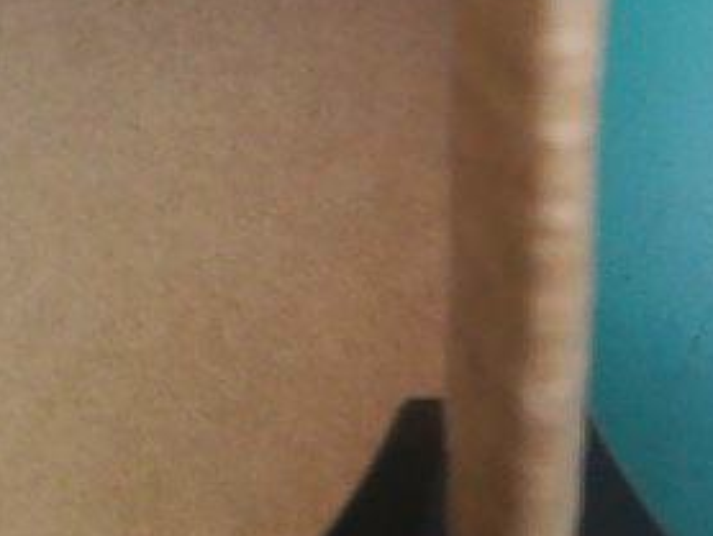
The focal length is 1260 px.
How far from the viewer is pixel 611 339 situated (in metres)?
0.359

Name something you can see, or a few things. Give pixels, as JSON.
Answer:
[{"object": "box floor", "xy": [50, 239]}]

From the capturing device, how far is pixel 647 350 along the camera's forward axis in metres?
0.355

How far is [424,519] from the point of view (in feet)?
0.314

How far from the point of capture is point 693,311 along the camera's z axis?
0.352 m

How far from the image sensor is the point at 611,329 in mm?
360

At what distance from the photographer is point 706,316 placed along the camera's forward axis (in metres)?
0.350

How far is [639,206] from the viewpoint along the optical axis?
0.363m
